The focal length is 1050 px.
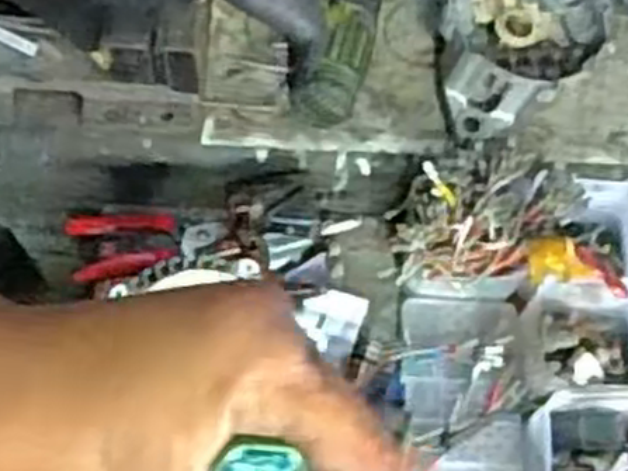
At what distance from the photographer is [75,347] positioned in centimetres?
24.4

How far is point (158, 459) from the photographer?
231 millimetres

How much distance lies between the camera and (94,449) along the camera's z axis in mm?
231

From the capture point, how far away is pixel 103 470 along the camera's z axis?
9.08 inches

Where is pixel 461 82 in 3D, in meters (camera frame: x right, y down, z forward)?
(0.124, -0.130, 0.889)

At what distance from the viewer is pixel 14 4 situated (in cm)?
87.0

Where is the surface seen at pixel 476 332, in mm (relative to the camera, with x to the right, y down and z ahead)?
(140, 83, 907)

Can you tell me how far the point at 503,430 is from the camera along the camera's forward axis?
874 millimetres

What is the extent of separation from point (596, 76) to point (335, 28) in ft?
0.813

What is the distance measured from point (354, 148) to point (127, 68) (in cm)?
20.5

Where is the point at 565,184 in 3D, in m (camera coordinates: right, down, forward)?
(0.201, -0.041, 0.843)

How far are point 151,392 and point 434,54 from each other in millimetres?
728

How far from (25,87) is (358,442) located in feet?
2.337

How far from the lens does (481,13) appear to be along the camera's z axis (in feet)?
2.997

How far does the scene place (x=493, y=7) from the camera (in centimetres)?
91.5

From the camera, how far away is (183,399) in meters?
0.232
